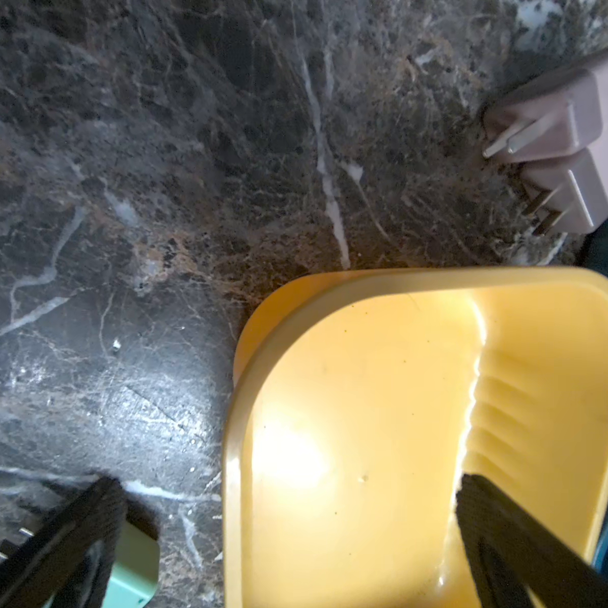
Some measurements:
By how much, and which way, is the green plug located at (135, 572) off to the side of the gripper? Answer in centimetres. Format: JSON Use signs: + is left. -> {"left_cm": 6.4}
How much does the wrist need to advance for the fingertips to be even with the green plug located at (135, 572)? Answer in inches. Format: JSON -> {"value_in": 0.7}
